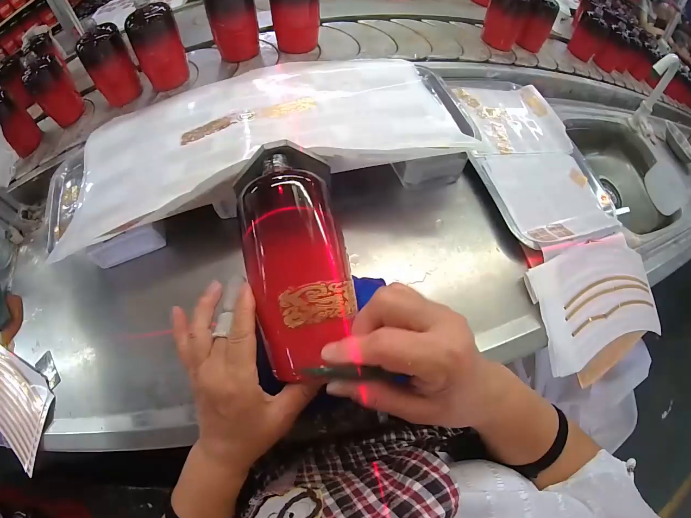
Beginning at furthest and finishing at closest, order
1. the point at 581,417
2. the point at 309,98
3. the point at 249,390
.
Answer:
1. the point at 581,417
2. the point at 309,98
3. the point at 249,390

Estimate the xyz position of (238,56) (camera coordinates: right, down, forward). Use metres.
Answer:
(-0.174, -0.363, 0.489)

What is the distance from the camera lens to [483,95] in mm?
535

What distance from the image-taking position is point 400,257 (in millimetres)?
387

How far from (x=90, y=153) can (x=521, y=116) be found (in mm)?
744

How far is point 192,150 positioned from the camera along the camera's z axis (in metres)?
0.380

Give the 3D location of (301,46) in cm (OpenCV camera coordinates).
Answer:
(-6.6, -39.2, 52.3)

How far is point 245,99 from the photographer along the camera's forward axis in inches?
16.57

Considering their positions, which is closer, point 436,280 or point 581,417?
point 436,280

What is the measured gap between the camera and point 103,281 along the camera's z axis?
38.1cm

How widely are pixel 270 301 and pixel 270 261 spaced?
0.103ft

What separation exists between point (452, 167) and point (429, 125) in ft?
0.208

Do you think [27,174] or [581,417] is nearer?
[27,174]

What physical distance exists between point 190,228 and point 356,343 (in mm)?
501

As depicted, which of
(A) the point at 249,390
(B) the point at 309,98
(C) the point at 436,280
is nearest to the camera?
(A) the point at 249,390

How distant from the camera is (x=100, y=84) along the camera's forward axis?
16.39 inches

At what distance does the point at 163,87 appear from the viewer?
474 mm

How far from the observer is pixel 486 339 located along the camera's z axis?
1.143 feet

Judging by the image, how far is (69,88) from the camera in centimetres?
40.1

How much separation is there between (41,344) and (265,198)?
1.303 feet

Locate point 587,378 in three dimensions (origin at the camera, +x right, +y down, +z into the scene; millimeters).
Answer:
(316, 140, 325)

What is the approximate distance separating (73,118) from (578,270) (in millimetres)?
896
